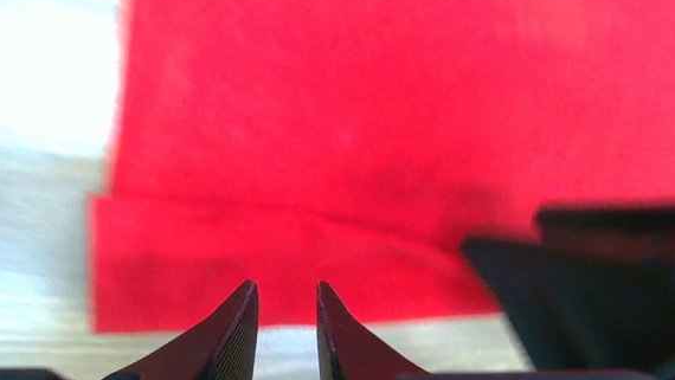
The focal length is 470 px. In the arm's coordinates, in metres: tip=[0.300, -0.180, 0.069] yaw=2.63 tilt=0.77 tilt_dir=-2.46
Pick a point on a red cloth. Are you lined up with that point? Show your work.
Red cloth: at (341, 108)
Where the gripper would land if lowered vertically: (247, 259)
Gap right in the picture ~ 0.043 m
Gap up in the picture ~ 0.064 m
Picture right, in the arm's axes = (cos(yaw), sin(yaw)) = (cos(2.63), sin(2.63)) = (-0.872, 0.490)
Picture up, in the arm's axes = (-sin(yaw), cos(yaw)) = (-0.490, -0.872)
Move = gap right * picture right + gap up * picture up = 0.043 * (-0.872, 0.490) + 0.064 * (-0.490, -0.872) = (-0.069, -0.035) m
New position = tip + move = (0.300, -0.180) + (-0.069, -0.035) = (0.231, -0.215) m
Length of the move = sqrt((-0.069)**2 + (-0.035)**2) = 0.077 m
Lined up (within 0.02 m)? 0.077 >= 0.02, so no
